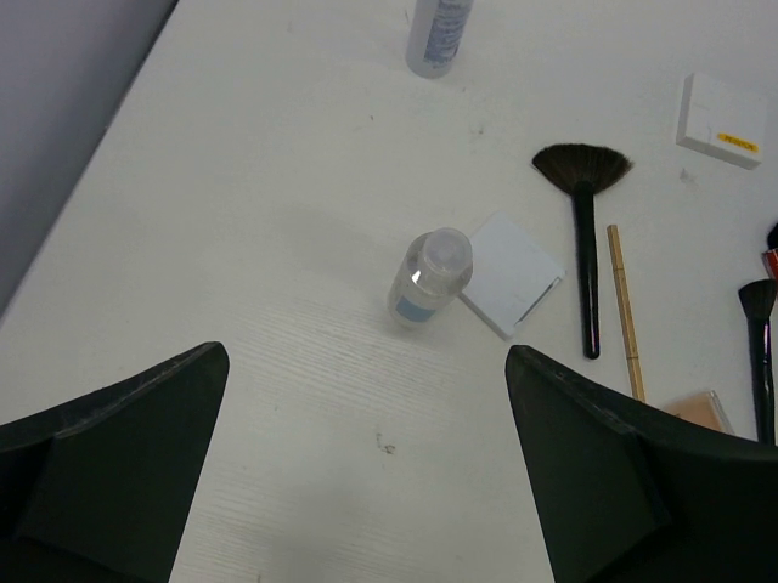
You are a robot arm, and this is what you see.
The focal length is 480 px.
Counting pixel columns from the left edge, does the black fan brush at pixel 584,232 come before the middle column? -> No.
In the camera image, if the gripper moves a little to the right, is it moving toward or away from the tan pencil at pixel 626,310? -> Toward.
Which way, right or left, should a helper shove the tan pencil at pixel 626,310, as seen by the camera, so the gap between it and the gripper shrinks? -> Left.
